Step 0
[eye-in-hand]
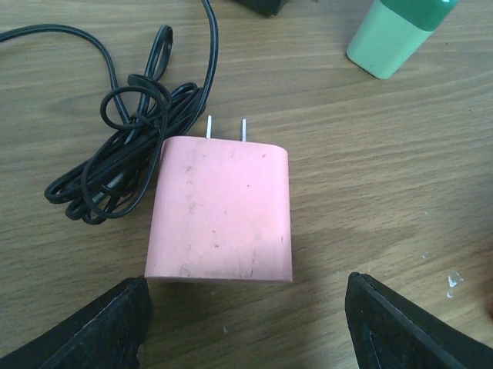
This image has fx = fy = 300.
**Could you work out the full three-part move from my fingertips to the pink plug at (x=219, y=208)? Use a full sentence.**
Seen from the gripper's frame, the fingertips reach the pink plug at (x=219, y=208) by moving 0.008 meters left, 0.030 meters up and 0.003 meters forward.

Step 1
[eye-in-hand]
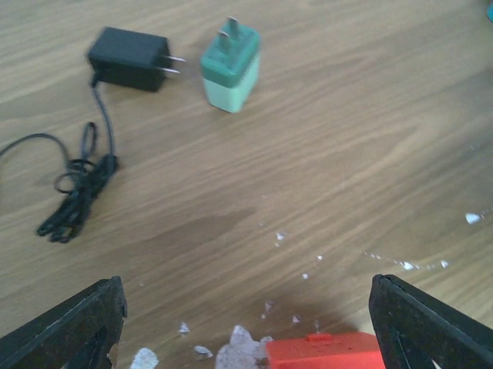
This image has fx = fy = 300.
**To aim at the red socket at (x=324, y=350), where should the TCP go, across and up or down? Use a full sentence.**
The gripper is lined up with the red socket at (x=324, y=350) once it moves 0.034 meters right and 0.052 meters down.

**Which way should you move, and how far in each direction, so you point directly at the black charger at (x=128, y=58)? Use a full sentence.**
For the TCP to aim directly at the black charger at (x=128, y=58), the required in-plane correction is 0.081 meters left and 0.064 meters up.

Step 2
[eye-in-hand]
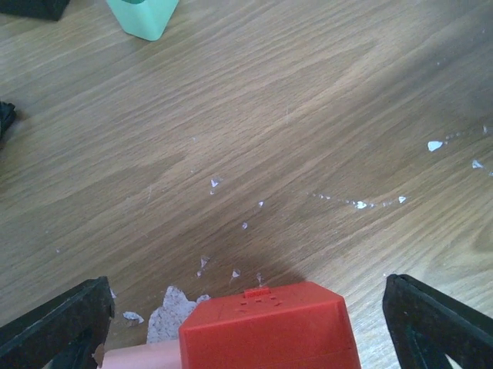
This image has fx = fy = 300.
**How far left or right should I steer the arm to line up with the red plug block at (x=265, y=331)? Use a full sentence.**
The off-center distance of the red plug block at (x=265, y=331) from the gripper centerline is 0.006 meters right.

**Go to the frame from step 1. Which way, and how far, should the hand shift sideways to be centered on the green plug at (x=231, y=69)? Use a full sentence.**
The left/right gap between the gripper fingers and the green plug at (x=231, y=69) measures 0.009 meters left.

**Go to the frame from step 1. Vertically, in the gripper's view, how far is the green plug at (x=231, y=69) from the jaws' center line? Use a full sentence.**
The up/down offset of the green plug at (x=231, y=69) from the tool axis, in the gripper's own frame, is 0.058 meters up.

